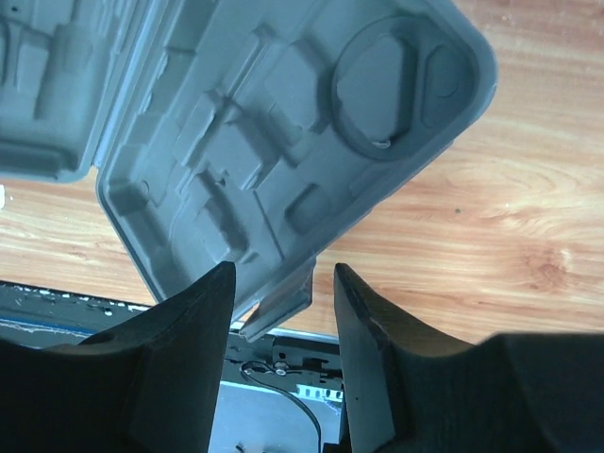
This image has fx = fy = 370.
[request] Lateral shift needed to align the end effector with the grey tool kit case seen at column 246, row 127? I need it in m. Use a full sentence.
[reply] Centering the tool tip on the grey tool kit case seen at column 246, row 127 calls for a sideways translation of 0.016m to the left.
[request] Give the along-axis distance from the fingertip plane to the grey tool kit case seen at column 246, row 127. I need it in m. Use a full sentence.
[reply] The gripper's remaining advance to be level with the grey tool kit case seen at column 246, row 127 is 0.052m.
